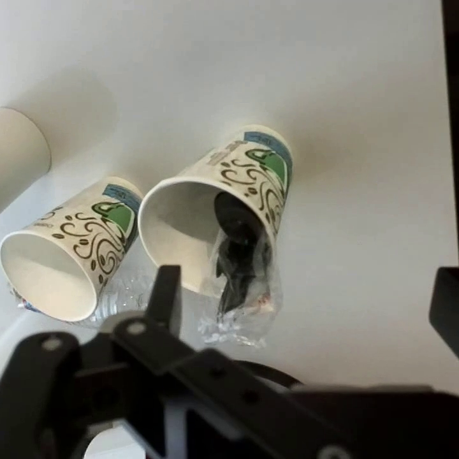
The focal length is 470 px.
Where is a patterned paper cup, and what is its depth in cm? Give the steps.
Location: (71, 234)
Opposite edges: (57, 207), (104, 286)
Size in pixels = sqrt((104 - 57)^2 + (286 - 207)^2) = 92 px
Actual size ≈ 7.2 cm
Distance from the camera = focal length * actual size / size in pixels = 470 * 7.2 / 92 = 36.8 cm
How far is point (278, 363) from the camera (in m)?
0.487
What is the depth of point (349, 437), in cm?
8.2
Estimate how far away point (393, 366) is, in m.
0.432
